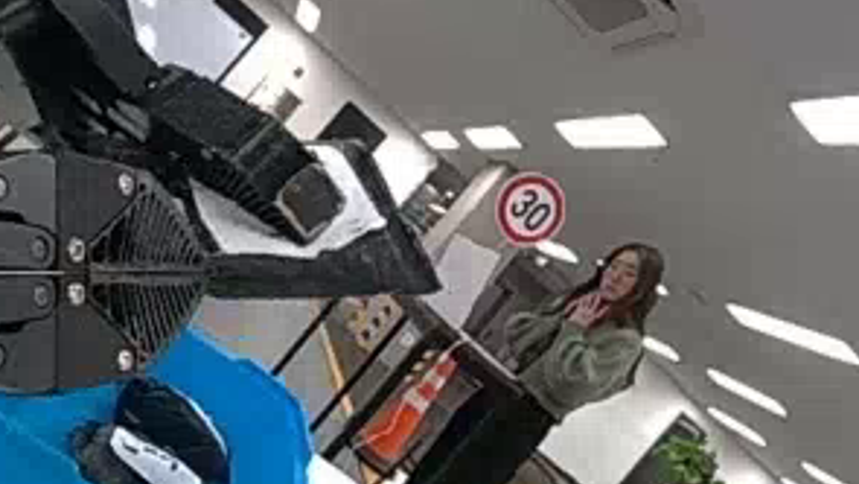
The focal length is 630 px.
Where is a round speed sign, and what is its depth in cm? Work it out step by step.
Location: (528, 199)
Opposite edges: (529, 173), (529, 243)
Span in the image = 243 - 173 = 70 px
Real span: about 41.1 cm
Distance = focal length * real span / span in the image = 630 * 41.1 / 70 = 369.9 cm
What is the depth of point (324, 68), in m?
6.914
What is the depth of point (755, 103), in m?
2.997
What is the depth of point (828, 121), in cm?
264.3
